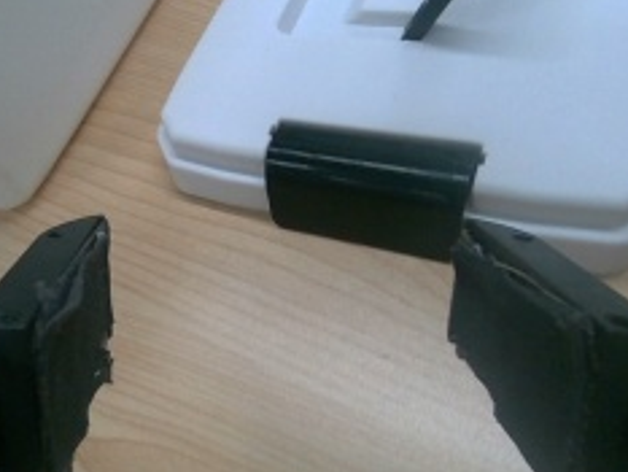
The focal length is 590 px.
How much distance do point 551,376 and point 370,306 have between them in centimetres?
12.2

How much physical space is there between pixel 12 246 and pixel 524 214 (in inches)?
7.87

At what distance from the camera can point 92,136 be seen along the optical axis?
265mm

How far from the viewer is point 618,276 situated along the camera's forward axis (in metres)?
0.194

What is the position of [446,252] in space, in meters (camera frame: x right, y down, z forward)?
(0.042, 0.005, 0.201)

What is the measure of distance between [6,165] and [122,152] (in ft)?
0.165

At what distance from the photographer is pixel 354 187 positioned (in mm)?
197

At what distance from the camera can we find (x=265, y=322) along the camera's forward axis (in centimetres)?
20.3

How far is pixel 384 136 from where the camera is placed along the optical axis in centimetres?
20.0

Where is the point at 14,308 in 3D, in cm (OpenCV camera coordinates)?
(-3.6, 0.9, 6.7)

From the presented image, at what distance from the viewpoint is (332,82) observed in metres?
0.217

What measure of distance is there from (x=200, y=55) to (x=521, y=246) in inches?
7.10

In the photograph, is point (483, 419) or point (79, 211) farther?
point (79, 211)

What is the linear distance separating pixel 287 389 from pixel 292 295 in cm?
3.3

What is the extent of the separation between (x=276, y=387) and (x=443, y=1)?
0.143 metres

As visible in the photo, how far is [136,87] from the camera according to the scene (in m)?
0.278

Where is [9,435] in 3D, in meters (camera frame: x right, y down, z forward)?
(-0.036, 0.024, 0.066)

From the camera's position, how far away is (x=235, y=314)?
20.6cm

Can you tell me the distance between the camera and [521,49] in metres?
0.209

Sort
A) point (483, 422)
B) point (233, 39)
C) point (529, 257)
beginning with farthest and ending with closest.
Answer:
point (233, 39) > point (483, 422) > point (529, 257)

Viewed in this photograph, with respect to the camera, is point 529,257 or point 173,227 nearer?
point 529,257

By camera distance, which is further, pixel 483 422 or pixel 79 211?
pixel 79 211

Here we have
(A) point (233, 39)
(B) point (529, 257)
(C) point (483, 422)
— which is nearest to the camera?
(B) point (529, 257)
